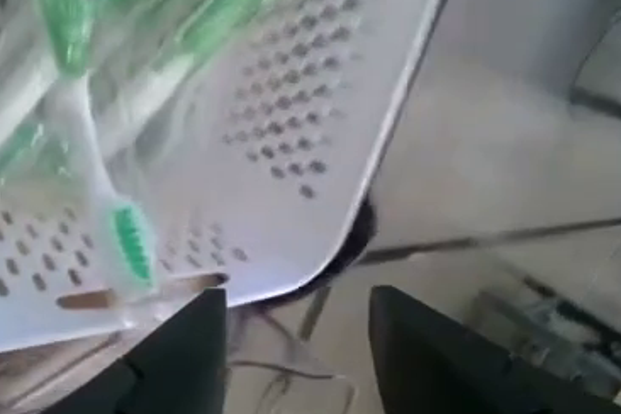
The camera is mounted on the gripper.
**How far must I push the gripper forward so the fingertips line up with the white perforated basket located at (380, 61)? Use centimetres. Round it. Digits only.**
10

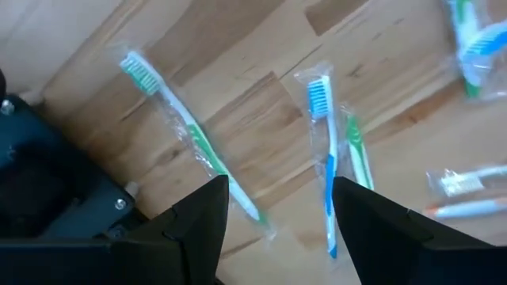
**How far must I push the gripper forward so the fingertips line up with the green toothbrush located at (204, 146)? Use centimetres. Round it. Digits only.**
10

